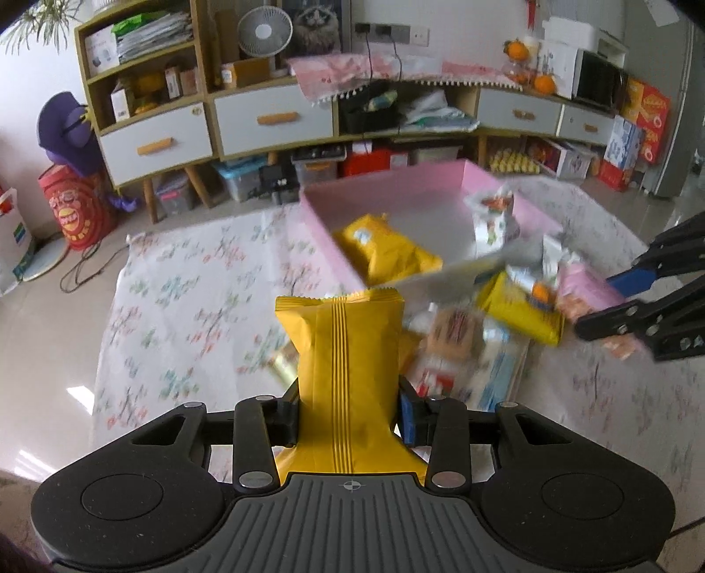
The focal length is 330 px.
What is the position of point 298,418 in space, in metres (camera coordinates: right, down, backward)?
(-0.020, 0.041, -0.112)

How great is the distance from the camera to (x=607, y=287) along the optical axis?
0.534 ft

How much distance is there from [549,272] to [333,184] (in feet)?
0.887

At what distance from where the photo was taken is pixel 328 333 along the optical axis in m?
0.135

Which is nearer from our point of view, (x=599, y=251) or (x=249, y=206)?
(x=599, y=251)

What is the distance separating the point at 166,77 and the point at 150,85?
2.44 inches

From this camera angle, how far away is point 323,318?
0.140 metres

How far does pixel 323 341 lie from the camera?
0.133 metres

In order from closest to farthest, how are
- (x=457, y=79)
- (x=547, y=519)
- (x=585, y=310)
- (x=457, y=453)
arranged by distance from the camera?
(x=547, y=519)
(x=457, y=453)
(x=585, y=310)
(x=457, y=79)

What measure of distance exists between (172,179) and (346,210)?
0.899 metres

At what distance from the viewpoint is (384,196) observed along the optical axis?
1.375 feet

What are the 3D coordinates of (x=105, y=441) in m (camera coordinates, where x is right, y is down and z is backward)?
(-0.210, 0.116, -0.202)

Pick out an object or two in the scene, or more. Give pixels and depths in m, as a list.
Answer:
- yellow packet [348, 366]: 0.126 m

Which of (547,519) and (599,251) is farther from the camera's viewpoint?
(599,251)

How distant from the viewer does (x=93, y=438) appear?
201mm

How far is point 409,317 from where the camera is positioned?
292 mm

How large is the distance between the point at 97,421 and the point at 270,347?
18.1 cm

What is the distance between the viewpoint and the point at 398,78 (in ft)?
2.888
